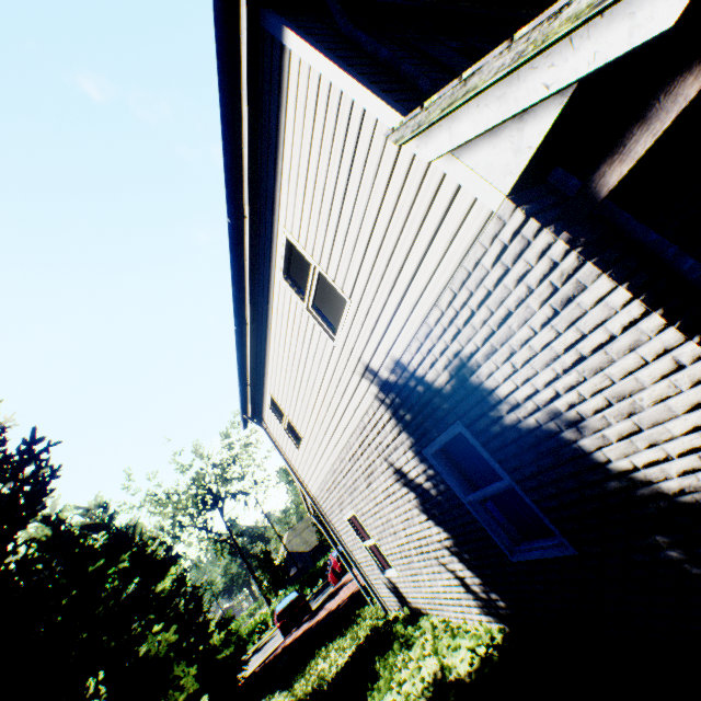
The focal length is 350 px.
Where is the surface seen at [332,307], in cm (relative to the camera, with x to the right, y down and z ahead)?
(-48, -114, 923)

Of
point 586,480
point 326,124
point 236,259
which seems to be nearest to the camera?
point 586,480

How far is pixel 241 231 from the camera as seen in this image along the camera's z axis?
5461 mm

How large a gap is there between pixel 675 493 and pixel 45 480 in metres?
10.6

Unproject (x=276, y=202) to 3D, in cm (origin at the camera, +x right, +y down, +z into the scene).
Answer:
(-102, -205, 484)

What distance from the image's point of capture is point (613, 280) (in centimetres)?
217

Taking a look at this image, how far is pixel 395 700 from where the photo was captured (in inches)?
219

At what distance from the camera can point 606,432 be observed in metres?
2.60

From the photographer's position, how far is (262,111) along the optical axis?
166 inches

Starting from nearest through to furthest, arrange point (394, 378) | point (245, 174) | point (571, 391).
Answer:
point (571, 391) < point (394, 378) < point (245, 174)

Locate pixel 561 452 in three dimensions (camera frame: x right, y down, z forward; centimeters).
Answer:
(179, 87, 298)

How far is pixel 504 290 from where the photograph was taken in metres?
2.76

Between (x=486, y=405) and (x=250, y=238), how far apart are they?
14.5 feet

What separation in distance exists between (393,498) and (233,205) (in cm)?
529

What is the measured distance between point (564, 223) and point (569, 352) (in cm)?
91

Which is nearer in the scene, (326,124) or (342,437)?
(326,124)

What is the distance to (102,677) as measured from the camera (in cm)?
653

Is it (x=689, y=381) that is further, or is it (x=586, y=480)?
(x=586, y=480)

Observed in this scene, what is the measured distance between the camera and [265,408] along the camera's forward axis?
10.1m

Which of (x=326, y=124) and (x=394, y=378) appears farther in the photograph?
(x=394, y=378)

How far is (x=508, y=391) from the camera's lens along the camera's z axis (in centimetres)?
314

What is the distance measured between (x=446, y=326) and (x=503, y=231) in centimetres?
106

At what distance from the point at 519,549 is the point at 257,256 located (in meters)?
5.67
